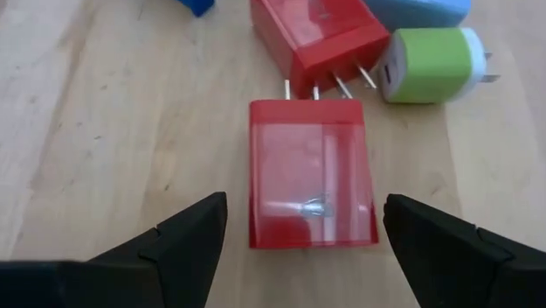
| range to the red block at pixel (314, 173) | 0.095 metres |
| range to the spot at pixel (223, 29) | 0.154 metres |
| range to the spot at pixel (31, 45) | 0.146 metres |
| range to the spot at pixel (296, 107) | 0.102 metres |
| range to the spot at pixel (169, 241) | 0.067 metres |
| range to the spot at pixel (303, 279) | 0.112 metres |
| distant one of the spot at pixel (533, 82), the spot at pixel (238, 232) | the spot at pixel (533, 82) |
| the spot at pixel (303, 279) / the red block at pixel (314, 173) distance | 0.047 metres |
